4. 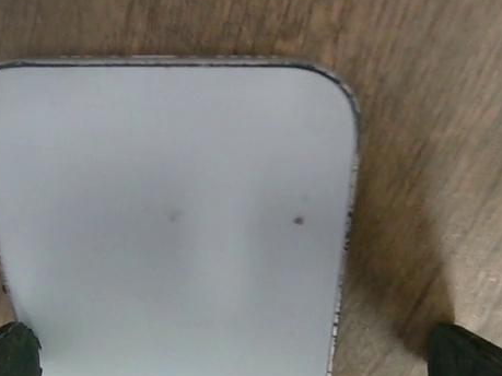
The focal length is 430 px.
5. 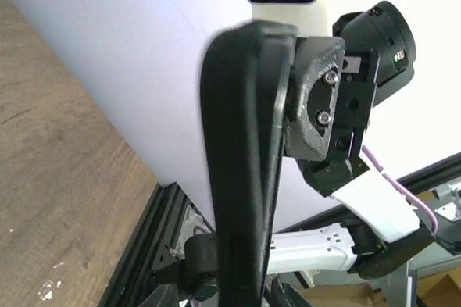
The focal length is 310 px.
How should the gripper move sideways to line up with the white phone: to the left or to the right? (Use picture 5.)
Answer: right
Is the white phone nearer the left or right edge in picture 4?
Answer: left
